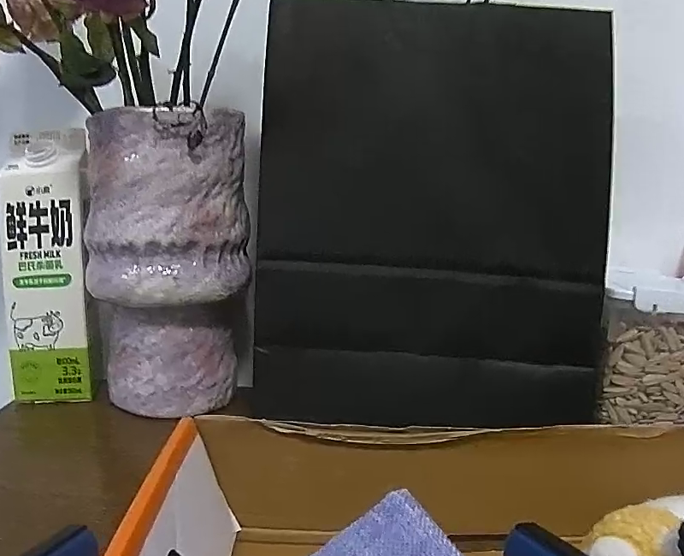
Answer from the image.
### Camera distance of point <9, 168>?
48.2 cm

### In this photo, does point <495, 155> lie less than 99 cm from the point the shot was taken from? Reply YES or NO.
YES

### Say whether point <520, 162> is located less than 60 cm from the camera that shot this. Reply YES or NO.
YES

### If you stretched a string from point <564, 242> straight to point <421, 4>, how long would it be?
20.1 cm

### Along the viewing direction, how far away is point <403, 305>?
46.2 cm

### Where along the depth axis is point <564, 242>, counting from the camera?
44.2 cm

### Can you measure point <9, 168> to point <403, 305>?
34.2 cm

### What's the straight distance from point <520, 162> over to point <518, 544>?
35.1 cm

